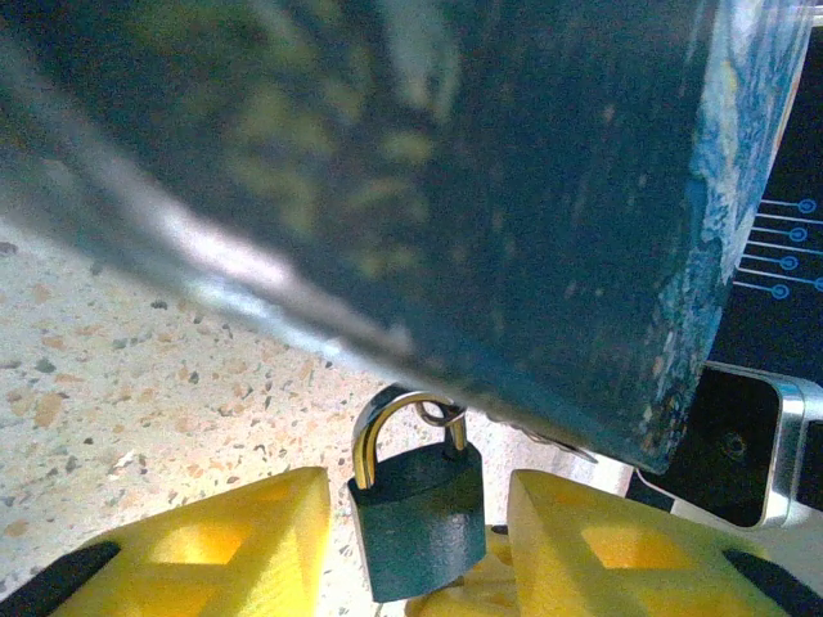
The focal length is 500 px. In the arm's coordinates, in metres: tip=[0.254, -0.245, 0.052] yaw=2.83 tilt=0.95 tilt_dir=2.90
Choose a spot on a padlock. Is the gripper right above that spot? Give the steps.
Padlock: pixel (418, 498)
Where the gripper would land: (418, 491)
Offset right in the picture ≈ -0.006 m
Offset up in the picture ≈ 0.005 m
Picture right, in the arm's axes = (cos(yaw), sin(yaw)) = (cos(2.83), sin(2.83)) = (-0.952, 0.307)
Picture up, in the arm's axes = (-sin(yaw), cos(yaw)) = (-0.307, -0.952)
Move = offset right × picture right + offset up × picture up = -0.006 × (-0.952, 0.307) + 0.005 × (-0.307, -0.952) = (0.004, -0.007) m
Goal = tip + move = (0.254, -0.245) + (0.004, -0.007) = (0.258, -0.252) m
Length of the move = √(0.004² + (-0.007)²) = 0.008 m
Lined up (within 0.02 m)? 0.008 < 0.02, so yes
